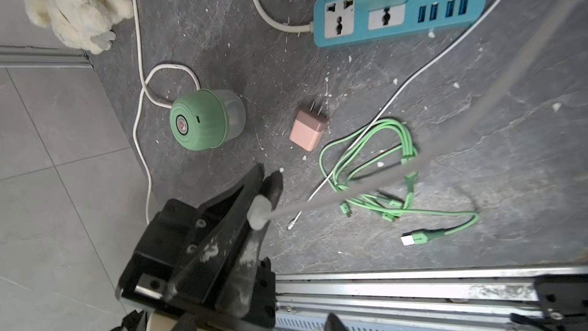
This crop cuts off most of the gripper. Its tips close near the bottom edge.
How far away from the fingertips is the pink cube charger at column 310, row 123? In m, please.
0.289 m
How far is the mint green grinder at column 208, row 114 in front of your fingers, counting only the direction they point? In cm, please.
30.4 cm
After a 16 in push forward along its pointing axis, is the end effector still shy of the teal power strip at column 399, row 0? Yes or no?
No
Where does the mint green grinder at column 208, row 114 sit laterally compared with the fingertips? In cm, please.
8.3 cm to the left
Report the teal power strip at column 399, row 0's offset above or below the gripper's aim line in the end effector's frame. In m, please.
0.128 m up
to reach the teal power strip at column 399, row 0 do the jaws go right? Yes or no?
Yes
